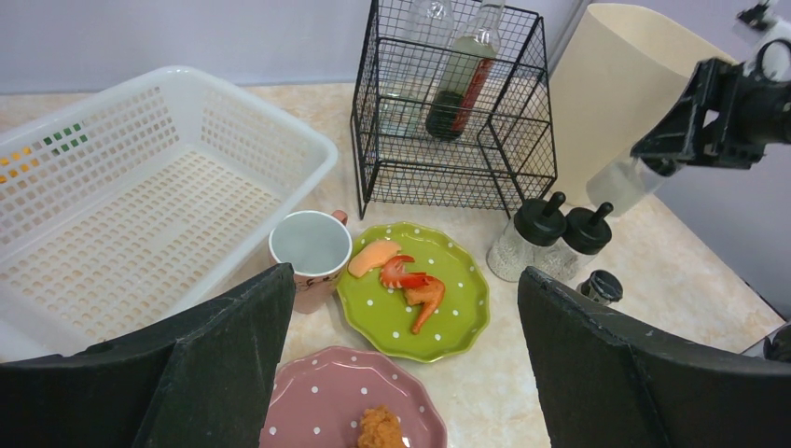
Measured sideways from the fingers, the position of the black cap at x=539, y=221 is 16.8 centimetres to the right.
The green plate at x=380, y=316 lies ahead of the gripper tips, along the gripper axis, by 14.1 centimetres.
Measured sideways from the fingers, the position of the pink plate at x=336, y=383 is 6.8 centimetres to the left.
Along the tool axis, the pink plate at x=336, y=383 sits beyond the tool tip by 6.0 centimetres.
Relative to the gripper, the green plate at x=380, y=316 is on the left.
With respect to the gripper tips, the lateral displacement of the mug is 9.9 centimetres to the left.
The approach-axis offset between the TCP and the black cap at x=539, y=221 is 23.9 centimetres.
